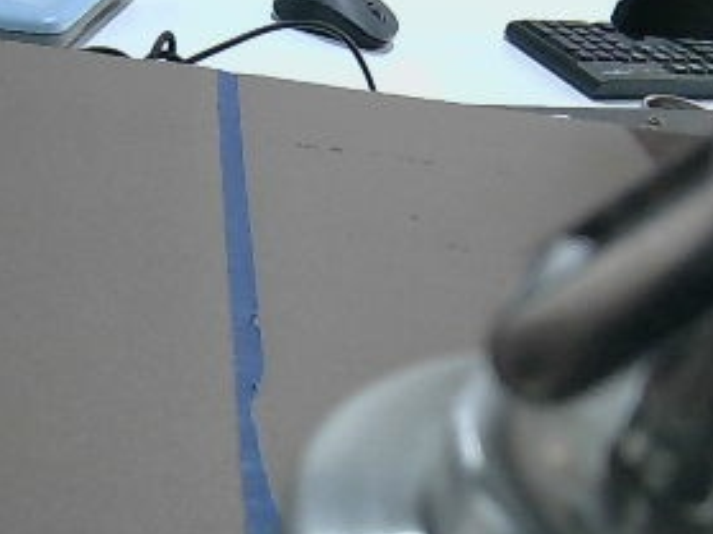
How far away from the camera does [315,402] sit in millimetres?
369

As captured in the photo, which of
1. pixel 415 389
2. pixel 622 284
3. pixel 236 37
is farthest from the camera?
pixel 236 37

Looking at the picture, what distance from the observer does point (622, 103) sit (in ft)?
3.248

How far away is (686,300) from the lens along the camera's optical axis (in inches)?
4.54

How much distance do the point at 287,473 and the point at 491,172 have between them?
0.252 m

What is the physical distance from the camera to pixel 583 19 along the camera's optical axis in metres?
1.181

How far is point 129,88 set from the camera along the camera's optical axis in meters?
0.551

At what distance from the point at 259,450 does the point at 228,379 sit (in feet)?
0.115

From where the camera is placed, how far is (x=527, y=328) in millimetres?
124

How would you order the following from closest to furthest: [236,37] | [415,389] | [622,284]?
[622,284]
[415,389]
[236,37]

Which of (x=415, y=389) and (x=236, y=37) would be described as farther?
(x=236, y=37)

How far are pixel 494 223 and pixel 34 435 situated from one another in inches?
9.56

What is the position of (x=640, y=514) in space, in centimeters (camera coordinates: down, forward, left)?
(2.6, 12.5, -3.0)

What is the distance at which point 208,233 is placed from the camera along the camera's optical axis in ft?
1.474

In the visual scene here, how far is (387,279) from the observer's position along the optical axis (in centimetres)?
44.7

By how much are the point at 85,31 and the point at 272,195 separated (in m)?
0.448

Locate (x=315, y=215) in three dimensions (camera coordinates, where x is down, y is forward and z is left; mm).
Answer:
(-20, 480, 17)

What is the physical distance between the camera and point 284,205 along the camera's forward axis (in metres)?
0.482

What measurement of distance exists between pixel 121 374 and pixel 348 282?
0.355 feet

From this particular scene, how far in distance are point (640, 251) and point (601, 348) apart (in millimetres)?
10

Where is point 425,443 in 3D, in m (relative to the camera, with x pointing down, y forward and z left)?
(0.021, 0.137, -0.008)

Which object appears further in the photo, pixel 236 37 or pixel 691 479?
pixel 236 37
